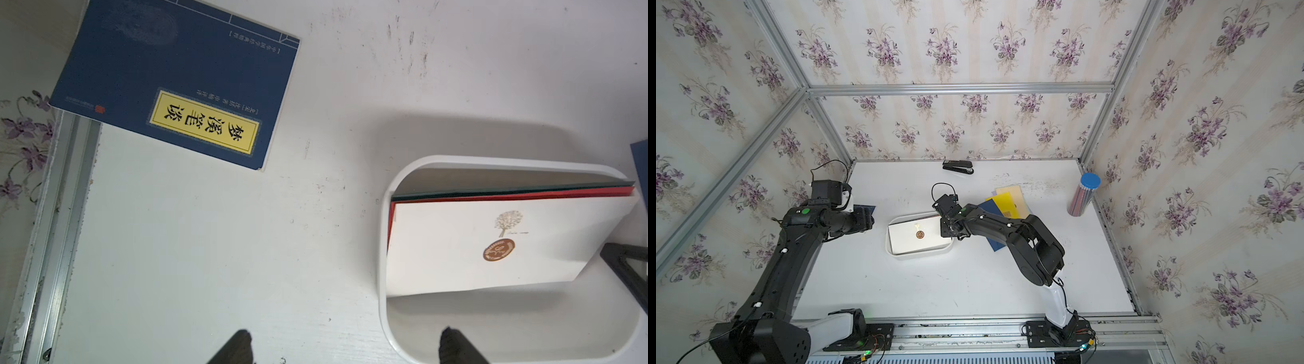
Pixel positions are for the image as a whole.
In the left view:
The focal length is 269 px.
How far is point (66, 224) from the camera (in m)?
0.27
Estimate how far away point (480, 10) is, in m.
0.30
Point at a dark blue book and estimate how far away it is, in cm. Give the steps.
Pixel: (174, 75)
Edges: (155, 138), (199, 1)
Span in the image = √((199 - 155)² + (138 - 1)²) = 144 px
Actual span ≈ 12.9 cm
Depth = focal length · actual span / span in the image = 269 · 12.9 / 144 = 24.1 cm
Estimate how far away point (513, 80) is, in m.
0.31
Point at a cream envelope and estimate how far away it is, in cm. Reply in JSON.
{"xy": [492, 253], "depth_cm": 24.1}
